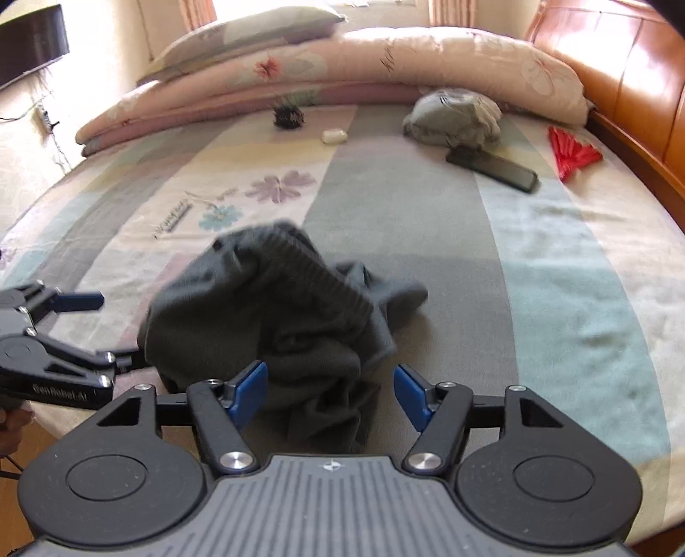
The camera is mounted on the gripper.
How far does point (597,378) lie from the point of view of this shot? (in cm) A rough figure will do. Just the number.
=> 21
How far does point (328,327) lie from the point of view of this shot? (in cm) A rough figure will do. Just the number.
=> 21
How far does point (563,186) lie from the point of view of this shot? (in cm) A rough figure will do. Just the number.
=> 42
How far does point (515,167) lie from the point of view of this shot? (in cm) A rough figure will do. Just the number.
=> 46
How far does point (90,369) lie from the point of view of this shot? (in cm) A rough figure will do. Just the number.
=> 15
